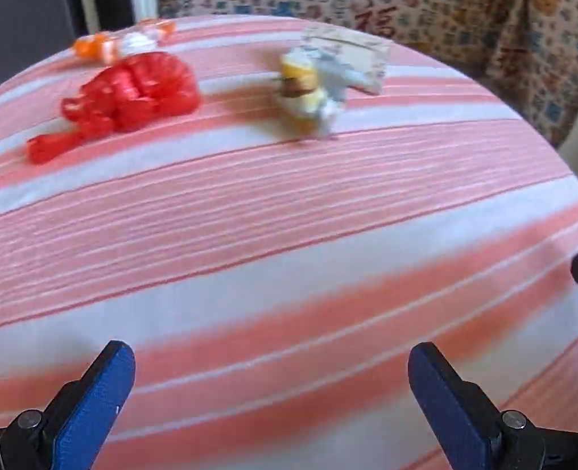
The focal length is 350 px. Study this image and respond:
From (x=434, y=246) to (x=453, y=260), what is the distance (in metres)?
0.01

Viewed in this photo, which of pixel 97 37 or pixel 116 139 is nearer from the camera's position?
pixel 116 139

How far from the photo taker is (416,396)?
0.10 metres

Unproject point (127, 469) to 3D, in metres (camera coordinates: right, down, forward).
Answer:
(-0.054, 0.079, 0.089)

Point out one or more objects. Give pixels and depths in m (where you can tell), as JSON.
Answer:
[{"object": "scrunched yellow-and-grey foil snack packet", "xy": [310, 90], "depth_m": 0.192}, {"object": "flat pale printed sachet", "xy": [347, 56]}, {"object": "crumpled red plastic bag", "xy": [128, 96], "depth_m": 0.179}, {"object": "orange-and-white wrapper", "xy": [119, 40], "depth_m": 0.257}]

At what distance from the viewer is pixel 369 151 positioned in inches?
8.07

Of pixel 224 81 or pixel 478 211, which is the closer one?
pixel 478 211

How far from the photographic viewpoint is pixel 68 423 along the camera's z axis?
0.205ft

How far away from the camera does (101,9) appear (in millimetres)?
557

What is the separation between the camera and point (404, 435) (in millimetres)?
106

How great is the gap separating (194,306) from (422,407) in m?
0.09

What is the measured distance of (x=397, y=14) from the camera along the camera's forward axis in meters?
0.69

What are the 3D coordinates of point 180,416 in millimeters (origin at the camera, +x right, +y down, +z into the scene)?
(-37, 62, 104)

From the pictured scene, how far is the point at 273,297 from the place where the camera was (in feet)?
0.45

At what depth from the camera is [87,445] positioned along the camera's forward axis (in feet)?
0.22

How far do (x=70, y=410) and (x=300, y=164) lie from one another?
162mm

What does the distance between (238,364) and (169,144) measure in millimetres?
138

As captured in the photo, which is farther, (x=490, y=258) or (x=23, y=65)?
(x=23, y=65)
